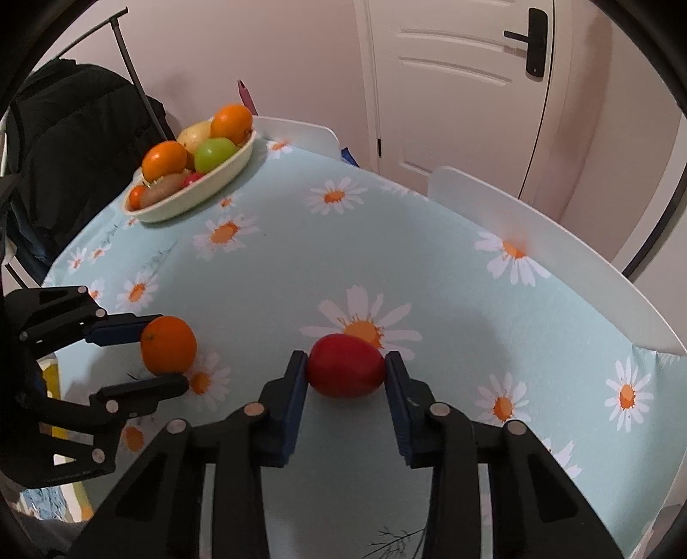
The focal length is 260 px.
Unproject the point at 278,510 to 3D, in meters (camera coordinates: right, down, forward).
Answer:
(-0.032, 0.105, 0.092)

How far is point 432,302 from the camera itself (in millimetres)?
146

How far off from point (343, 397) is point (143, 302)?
184mm

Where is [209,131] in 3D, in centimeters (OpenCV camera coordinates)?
(-16.8, -20.1, 25.1)

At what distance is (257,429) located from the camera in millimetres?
72

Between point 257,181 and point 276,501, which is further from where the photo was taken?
point 257,181

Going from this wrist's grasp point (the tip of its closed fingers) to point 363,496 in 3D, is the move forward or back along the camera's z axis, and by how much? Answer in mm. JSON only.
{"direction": "back", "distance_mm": 35}

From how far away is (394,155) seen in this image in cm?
117.9

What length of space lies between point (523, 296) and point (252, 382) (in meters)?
0.169

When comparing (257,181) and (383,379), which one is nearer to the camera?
(383,379)

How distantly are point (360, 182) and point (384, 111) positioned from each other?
1.106 m

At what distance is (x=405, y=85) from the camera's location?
82.2cm

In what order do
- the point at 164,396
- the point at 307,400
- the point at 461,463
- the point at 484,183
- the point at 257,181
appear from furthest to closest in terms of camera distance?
the point at 257,181 > the point at 484,183 > the point at 307,400 > the point at 164,396 > the point at 461,463

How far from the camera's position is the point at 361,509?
0.091m

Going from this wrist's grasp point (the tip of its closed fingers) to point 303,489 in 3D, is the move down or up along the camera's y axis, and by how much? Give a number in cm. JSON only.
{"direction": "down", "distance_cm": 5.7}

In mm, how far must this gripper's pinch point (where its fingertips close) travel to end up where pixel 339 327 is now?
24

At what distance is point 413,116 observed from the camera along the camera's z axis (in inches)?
36.57

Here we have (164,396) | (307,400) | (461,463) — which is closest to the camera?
(461,463)

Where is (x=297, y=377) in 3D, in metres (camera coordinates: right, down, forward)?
(-0.018, 0.033, 0.099)

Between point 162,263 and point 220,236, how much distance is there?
6.3cm

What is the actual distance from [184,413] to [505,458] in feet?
0.522

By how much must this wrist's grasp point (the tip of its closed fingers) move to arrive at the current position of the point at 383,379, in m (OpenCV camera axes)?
(0.016, 0.003, -0.016)

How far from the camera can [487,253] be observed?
0.517 ft

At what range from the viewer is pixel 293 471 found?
0.104 metres

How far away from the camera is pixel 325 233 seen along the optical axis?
0.186 metres

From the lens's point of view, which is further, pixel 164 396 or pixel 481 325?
pixel 481 325

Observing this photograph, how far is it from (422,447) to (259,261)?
0.513 feet
